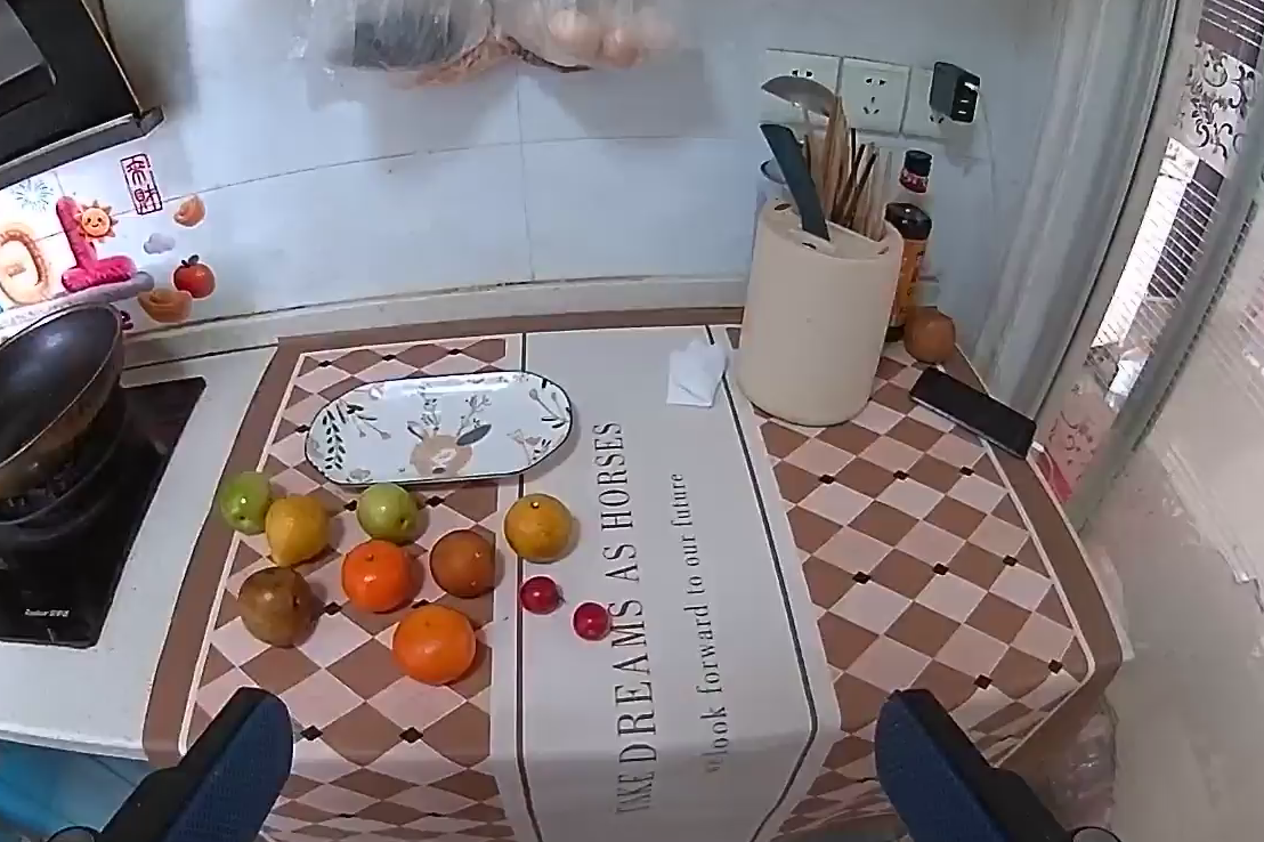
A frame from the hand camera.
Q: When sorting by increasing size, is it an error if the patterned oval plate at x=488, y=424 comes earlier than the brown fruit at x=280, y=610?
A: Yes.
Q: If the picture were mirrored vertically, on which side of the black wok at x=32, y=399 would the small red fruit at x=540, y=594 show up, right or left?
A: Right.
Q: Viewing this image upside down (turned, not mirrored), which side of the brown fruit at x=280, y=610 is the black wok at x=32, y=399 on, right or left?
A: Right.
Q: If this image loads line by line from the bottom up, which of the black wok at x=32, y=399 or the brown fruit at x=280, y=610 appears on screen first?
A: The brown fruit.
